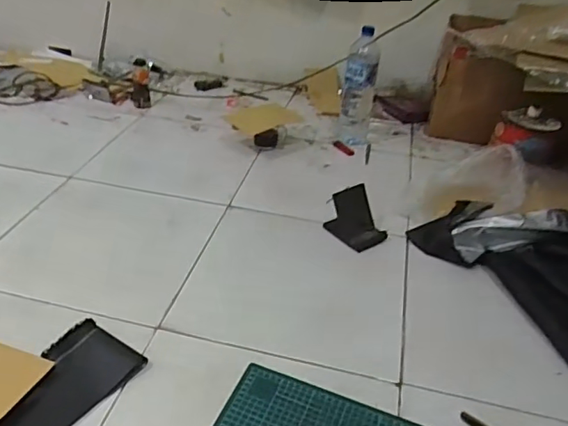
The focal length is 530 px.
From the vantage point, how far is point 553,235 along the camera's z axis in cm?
119.9

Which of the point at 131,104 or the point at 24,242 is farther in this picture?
the point at 131,104

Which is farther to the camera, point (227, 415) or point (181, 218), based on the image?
point (181, 218)

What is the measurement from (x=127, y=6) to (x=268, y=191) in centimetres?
106.9

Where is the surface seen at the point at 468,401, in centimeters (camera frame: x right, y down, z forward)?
(26.9, 27.5, 79.5)

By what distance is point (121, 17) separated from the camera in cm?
192.6

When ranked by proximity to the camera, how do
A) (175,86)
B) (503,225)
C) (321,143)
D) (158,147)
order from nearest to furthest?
(503,225), (158,147), (321,143), (175,86)

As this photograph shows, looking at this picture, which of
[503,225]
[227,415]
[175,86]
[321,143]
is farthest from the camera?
[175,86]

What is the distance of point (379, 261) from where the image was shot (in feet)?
3.598

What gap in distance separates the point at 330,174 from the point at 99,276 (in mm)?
609

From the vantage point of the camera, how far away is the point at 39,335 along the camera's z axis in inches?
34.59

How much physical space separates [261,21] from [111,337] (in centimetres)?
134.7

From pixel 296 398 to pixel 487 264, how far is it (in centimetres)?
52.6

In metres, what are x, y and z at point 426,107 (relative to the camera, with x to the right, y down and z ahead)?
(0.461, -0.343, 1.763)

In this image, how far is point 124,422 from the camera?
2.414 feet

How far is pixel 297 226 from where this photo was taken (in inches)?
45.98

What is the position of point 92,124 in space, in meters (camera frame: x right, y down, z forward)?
(-0.570, -0.265, 1.568)

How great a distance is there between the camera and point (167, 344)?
0.852 meters

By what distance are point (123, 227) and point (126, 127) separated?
509 mm

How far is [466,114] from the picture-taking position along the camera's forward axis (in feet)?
4.959

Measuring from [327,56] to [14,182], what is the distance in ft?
3.498

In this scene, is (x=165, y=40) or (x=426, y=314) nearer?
(x=426, y=314)

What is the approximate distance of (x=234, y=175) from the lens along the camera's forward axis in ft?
4.384
